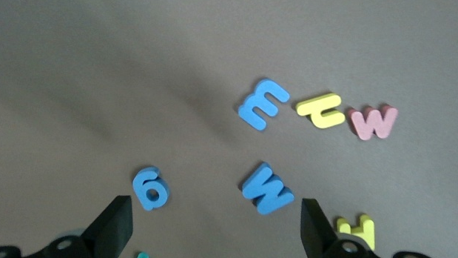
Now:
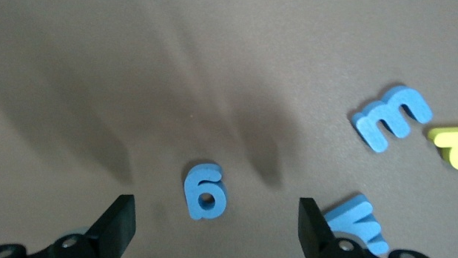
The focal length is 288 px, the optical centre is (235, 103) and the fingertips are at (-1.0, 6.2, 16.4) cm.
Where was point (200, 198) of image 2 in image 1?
[148, 193]
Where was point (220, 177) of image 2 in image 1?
[157, 175]
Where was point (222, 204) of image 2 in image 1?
[164, 195]
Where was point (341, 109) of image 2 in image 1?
[228, 104]
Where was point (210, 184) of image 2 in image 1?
[152, 182]
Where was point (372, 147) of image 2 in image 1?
[256, 128]
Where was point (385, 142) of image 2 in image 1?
[264, 122]
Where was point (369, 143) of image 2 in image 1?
[252, 125]
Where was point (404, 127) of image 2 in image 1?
[273, 108]
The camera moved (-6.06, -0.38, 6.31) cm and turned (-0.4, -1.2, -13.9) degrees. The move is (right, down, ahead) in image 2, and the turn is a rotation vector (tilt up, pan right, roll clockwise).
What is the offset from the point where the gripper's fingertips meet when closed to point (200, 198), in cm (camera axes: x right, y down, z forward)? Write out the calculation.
Same point in image 1: (148, 193)
Lens distortion: small
Without the rotation = (148, 193) rotated by (0.4, 1.2, 13.9) degrees = (136, 168)
Parallax in x = 136 - 200 = -64 px
Pixels from centre = 136 - 235 = -99 px
Depth = (focal length * move right - pixels from centre * move ahead) / parallax = (288 * (-6.06) - (-99) * 6.31) / (-64) = (-1745.28 - (-624.69)) / (-64) = -1120.59 / (-64) = 17.5 cm
Right of the camera = (x - centre x) * depth / focal length = (200 - 235) * 17.5 / 288 = -2.1 cm
Down from the camera = (y - centre y) * depth / focal length = (198 - 103) * 17.5 / 288 = 5.8 cm
Offset = (right, down, depth) - fingertips = (-2.1, 5.8, 17.5) - (-1.0, 6.2, 16.4) = (-1.1, -0.4, 1.1) cm
Is that point where the fingertips would close? maybe
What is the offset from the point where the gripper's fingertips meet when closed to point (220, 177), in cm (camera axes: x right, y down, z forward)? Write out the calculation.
Same point in image 1: (157, 175)
Lens distortion: small
Without the rotation = (157, 175) rotated by (0.4, 1.2, 13.9) degrees = (149, 153)
Parallax in x = 149 - 220 = -71 px
Pixels from centre = 149 - 235 = -86 px
Depth = (focal length * move right - pixels from centre * move ahead) / parallax = (288 * (-6.06) - (-86) * 6.31) / (-71) = (-1745.28 - (-542.66)) / (-71) = -1202.62 / (-71) = 16.9 cm
Right of the camera = (x - centre x) * depth / focal length = (220 - 235) * 16.9 / 288 = -0.9 cm
Down from the camera = (y - centre y) * depth / focal length = (177 - 103) * 16.9 / 288 = 4.3 cm
Offset = (right, down, depth) - fingertips = (-0.9, 4.3, 16.9) - (-1.0, 6.2, 16.4) = (0.1, -1.9, 0.5) cm
Is that point where the fingertips would close? maybe
